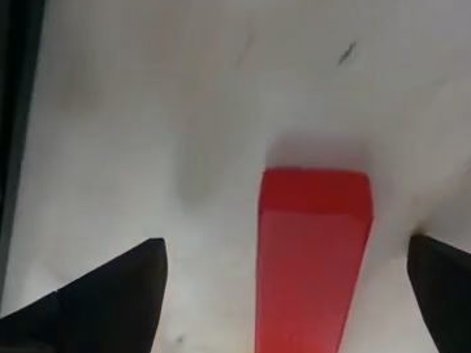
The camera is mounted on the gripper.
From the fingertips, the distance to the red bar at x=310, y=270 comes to 11 millimetres.
